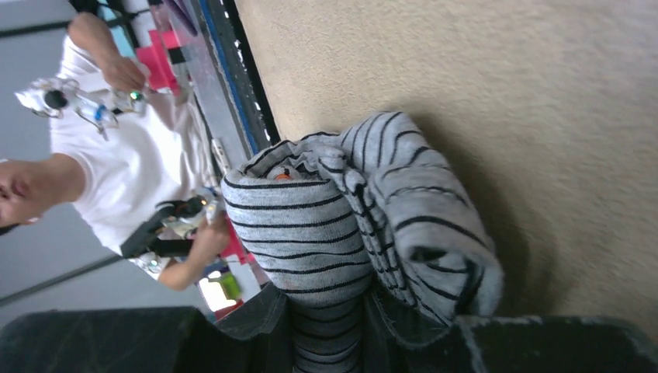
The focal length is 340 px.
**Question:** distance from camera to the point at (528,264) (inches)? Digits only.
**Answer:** 2.5

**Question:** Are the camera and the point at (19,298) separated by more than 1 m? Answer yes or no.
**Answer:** yes

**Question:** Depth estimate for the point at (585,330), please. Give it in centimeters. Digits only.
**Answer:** 3.3

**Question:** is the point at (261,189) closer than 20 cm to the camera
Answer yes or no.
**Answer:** yes

